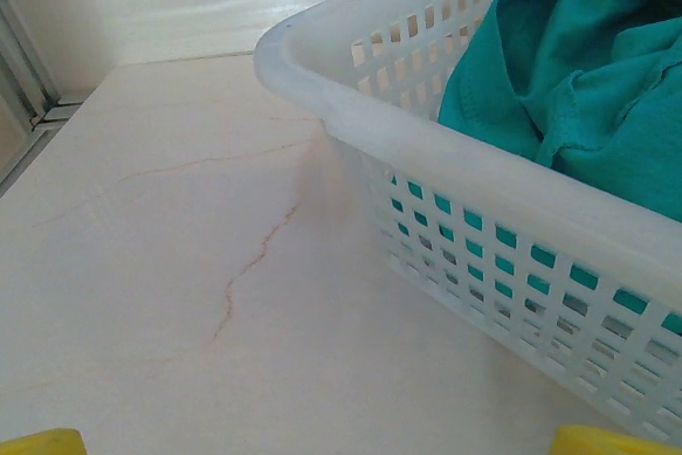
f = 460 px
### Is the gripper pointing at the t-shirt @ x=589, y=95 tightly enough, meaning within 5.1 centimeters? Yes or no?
no

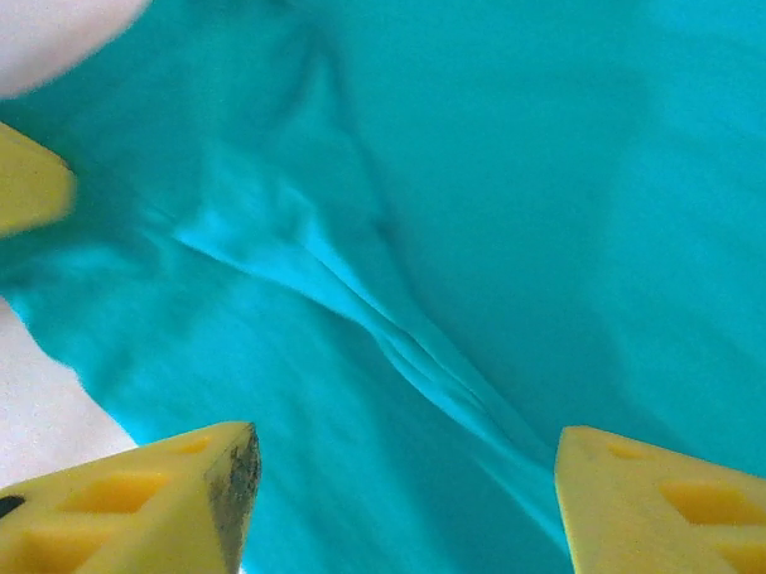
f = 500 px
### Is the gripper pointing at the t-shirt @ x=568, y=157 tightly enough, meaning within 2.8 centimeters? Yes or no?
no

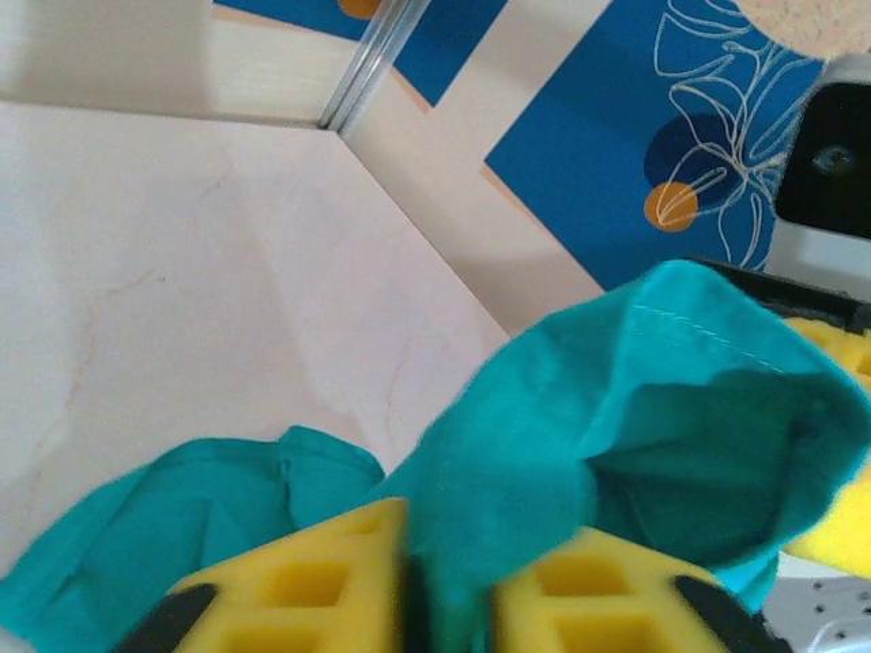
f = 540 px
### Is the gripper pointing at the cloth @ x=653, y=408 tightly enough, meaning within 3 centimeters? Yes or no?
no

